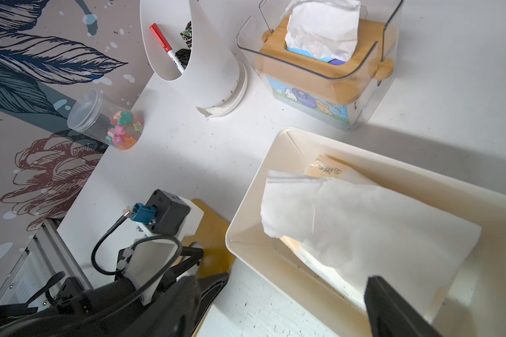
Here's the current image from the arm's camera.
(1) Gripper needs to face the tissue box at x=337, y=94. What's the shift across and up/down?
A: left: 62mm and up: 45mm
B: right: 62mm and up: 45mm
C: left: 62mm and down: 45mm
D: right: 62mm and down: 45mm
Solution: B
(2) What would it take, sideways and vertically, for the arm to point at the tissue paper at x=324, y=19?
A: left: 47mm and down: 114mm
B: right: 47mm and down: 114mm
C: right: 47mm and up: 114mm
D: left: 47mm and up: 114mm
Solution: C
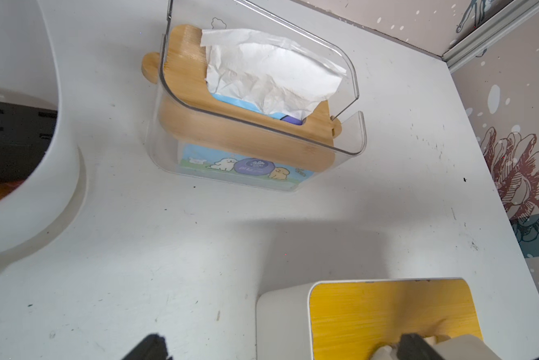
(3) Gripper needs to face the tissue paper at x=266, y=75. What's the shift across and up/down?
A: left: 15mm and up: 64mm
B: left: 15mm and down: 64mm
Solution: A
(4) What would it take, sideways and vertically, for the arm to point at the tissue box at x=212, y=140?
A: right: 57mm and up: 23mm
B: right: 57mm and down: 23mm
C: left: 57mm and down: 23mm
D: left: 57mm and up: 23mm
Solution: D
